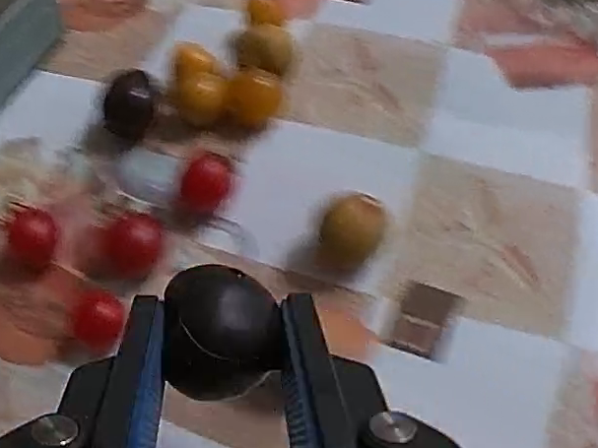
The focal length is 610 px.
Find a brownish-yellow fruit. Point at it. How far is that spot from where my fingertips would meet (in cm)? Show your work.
Where the fingertips would meet: at (223, 330), depth ≈ 12.9 cm
Brownish-yellow fruit: at (351, 230), depth ≈ 18.3 cm
Forward = object depth - fingertip depth = 18.3 - 12.9 = 5.4 cm
Right of the fingertips ≈ 4.0 cm
Down from the fingertips ≈ -1.6 cm
Straight-line distance = sqrt(forward^2 + right^2 + down^2) = sqrt(5.4^2 + 4.0^2 + (-1.6)^2) = 6.9 cm
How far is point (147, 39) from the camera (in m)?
0.292
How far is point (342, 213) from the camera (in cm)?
18.5
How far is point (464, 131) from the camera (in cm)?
22.4
